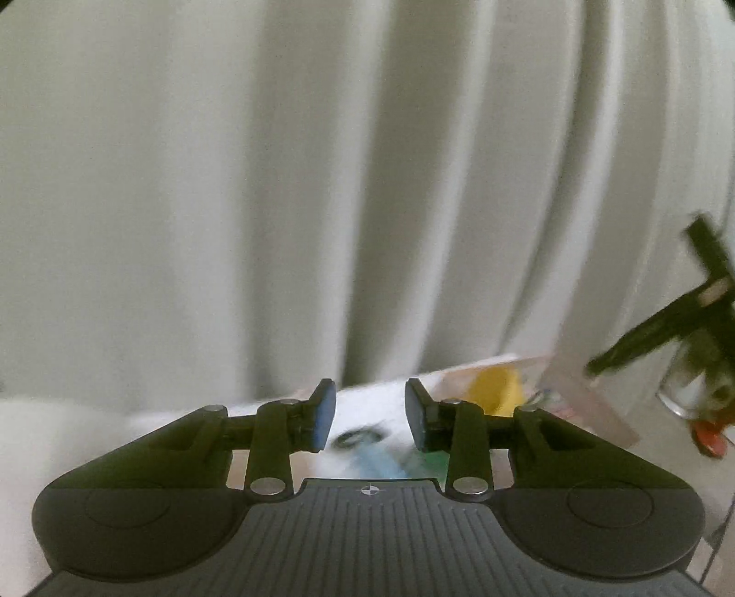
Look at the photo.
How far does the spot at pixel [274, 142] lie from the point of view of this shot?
The scene depth at the spot at pixel [274, 142] is 10.6 inches.
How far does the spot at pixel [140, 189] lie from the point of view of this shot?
The scene depth at the spot at pixel [140, 189] is 9.3 inches.
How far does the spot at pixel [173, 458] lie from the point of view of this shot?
The scene depth at the spot at pixel [173, 458] is 2.4 inches.
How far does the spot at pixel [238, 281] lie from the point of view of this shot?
The scene depth at the spot at pixel [238, 281] is 13.1 inches.
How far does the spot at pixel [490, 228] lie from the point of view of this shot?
The scene depth at the spot at pixel [490, 228] is 16.9 inches.
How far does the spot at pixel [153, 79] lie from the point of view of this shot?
The scene depth at the spot at pixel [153, 79] is 7.5 inches.
